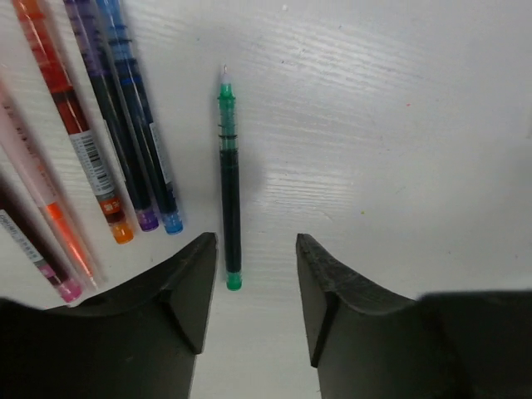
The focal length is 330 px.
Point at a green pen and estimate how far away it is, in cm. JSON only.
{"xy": [226, 100], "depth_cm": 15.2}
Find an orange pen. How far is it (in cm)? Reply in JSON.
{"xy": [32, 18], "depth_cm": 12.4}
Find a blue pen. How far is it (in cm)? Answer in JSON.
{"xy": [126, 71], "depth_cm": 13.6}
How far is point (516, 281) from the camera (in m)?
0.262
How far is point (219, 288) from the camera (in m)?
0.198
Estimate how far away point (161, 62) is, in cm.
14.3
